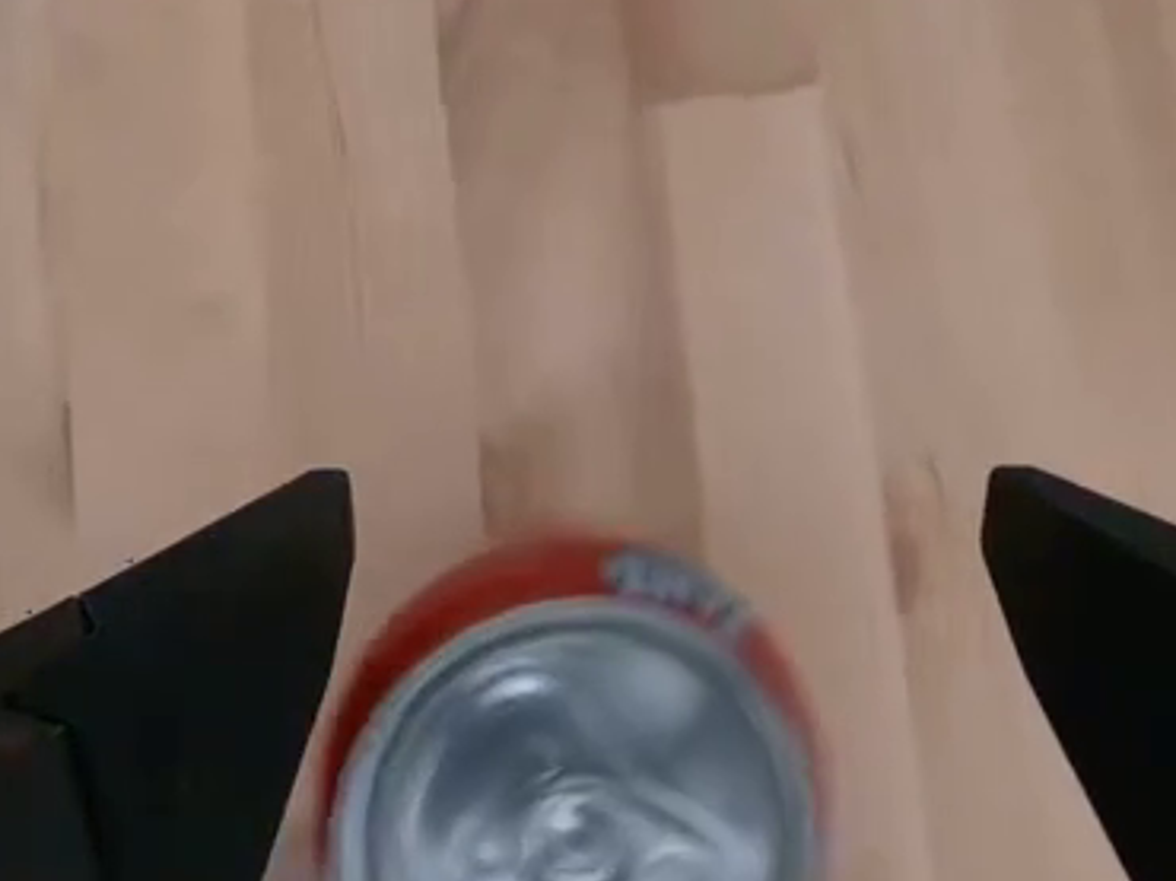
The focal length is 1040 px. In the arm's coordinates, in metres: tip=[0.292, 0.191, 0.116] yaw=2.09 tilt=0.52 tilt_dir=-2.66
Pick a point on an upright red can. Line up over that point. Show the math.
Upright red can: pixel (567, 742)
Spot straight below the gripper: (619, 500)
Offset right in the picture ≈ -0.012 m
Offset up in the picture ≈ -0.025 m
Picture right, in the arm's axes = (cos(yaw), sin(yaw)) = (cos(2.09), sin(2.09)) = (-0.496, 0.868)
Picture up, in the arm's axes = (-sin(yaw), cos(yaw)) = (-0.868, -0.496)
Move = offset right · picture right + offset up · picture up = -0.012 · (-0.496, 0.868) + (-0.025) · (-0.868, -0.496) = (0.028, 0.002) m
New position = tip + move = (0.292, 0.191) + (0.028, 0.002) = (0.320, 0.193) m
Distance to move = √(0.028² + 0.002²) = 0.028 m
Lined up before moving (within 0.02 m)? 0.028 ≥ 0.02, so no
